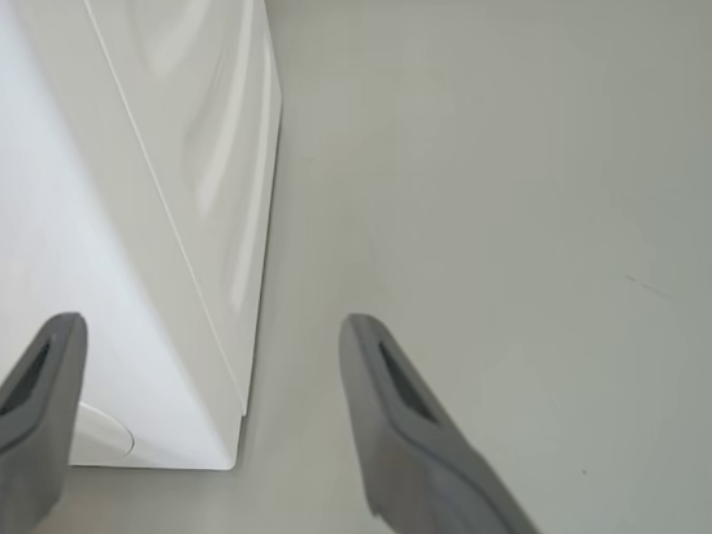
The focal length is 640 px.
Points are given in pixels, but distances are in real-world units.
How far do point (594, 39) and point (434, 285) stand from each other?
13.48 inches

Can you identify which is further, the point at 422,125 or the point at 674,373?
the point at 422,125

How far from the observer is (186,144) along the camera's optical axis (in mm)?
317

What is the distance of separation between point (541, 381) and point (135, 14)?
13.00 inches

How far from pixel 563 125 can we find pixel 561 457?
307mm

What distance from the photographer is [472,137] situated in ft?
1.988

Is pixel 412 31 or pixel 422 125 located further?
pixel 412 31

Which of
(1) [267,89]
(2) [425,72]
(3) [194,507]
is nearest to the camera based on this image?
(3) [194,507]

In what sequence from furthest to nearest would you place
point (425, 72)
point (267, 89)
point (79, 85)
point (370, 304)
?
point (425, 72)
point (267, 89)
point (370, 304)
point (79, 85)

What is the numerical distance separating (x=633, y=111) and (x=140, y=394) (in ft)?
1.605

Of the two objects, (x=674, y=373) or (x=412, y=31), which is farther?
(x=412, y=31)

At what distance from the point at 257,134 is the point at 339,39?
28.1 centimetres

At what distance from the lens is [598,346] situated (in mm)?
458

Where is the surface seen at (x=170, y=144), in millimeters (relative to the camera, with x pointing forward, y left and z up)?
(291, 86, 58)

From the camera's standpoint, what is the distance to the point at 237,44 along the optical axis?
1.494 feet

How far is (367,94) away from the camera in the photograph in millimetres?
668

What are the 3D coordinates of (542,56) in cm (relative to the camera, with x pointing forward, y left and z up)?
(67.6, -17.7, 20.6)

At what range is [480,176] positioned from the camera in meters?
0.573

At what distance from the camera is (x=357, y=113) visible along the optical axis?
649 mm

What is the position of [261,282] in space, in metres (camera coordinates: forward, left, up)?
(0.517, 0.076, -0.013)

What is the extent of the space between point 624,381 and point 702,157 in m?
0.219

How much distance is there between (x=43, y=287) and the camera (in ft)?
0.815

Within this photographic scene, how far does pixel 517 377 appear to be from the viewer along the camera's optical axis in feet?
1.470
